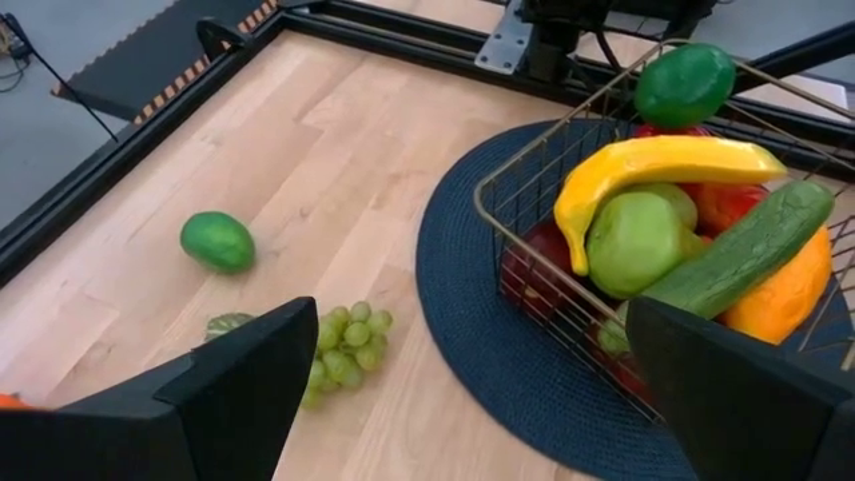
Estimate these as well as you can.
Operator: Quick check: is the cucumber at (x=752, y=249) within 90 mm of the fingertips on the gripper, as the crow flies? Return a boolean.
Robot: False
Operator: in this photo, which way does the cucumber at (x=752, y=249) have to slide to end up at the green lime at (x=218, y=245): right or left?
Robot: left
